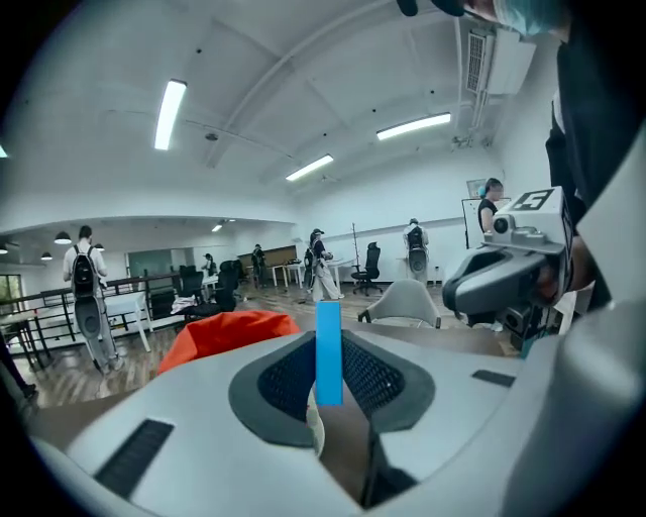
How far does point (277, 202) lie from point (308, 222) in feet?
3.82

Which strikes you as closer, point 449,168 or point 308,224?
point 449,168

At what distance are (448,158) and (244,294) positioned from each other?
6524 millimetres

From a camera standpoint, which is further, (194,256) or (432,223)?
(194,256)

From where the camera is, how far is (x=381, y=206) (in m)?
3.58

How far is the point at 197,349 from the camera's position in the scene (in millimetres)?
150

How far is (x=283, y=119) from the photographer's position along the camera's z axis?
83.82 inches

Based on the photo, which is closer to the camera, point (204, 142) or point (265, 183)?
point (204, 142)

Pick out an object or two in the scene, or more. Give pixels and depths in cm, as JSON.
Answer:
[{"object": "orange container", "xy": [230, 330], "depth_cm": 21.9}]

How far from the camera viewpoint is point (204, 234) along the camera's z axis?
4.78m

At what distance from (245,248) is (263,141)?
3797 mm

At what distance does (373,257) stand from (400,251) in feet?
2.39

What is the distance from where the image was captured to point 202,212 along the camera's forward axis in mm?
2730

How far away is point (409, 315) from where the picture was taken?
965 mm

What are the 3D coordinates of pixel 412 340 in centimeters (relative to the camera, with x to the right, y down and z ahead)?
(28.3, 27.3, 41.9)

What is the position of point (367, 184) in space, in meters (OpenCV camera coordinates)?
(1.102, -1.869, 3.641)

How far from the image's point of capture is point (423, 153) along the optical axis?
9.108 ft

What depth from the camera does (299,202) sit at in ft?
16.11
